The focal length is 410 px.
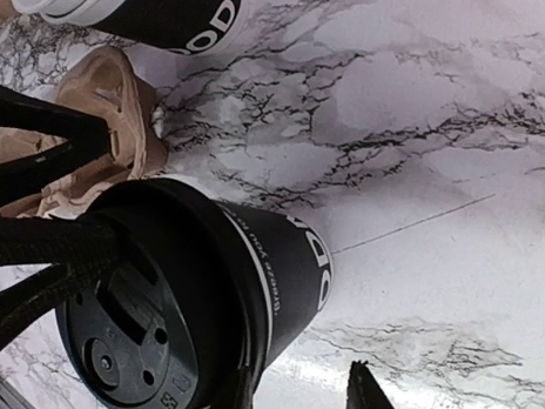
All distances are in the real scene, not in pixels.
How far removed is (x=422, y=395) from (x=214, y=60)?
0.768ft

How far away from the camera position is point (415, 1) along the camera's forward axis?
0.623ft

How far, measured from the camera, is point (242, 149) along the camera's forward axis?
0.781 feet

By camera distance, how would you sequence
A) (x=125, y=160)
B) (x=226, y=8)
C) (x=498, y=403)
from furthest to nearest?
1. (x=125, y=160)
2. (x=226, y=8)
3. (x=498, y=403)

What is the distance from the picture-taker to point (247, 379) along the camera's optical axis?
9.1cm

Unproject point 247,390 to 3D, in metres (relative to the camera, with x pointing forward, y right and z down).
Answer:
(0.087, -0.006, 0.043)

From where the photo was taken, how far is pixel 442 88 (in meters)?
0.185

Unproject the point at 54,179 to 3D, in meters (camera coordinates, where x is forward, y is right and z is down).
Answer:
(0.141, -0.084, -0.009)

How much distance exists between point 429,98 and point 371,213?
6.6 centimetres

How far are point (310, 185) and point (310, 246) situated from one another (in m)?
0.049

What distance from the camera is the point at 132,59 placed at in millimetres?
285

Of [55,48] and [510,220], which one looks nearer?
[510,220]

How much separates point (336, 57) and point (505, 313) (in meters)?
0.162

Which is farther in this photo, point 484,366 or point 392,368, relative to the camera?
point 392,368

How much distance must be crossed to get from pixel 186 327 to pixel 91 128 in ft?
0.258

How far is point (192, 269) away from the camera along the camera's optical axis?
109 mm

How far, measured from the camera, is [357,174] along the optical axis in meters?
0.206

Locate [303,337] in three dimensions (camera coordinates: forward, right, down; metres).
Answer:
(0.220, 0.017, 0.075)

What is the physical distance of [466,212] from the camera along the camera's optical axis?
18.1cm

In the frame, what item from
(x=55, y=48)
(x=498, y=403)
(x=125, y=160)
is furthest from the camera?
(x=55, y=48)

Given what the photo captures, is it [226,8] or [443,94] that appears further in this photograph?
[226,8]

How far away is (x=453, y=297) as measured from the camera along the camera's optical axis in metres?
0.183

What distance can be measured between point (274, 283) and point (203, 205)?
34mm
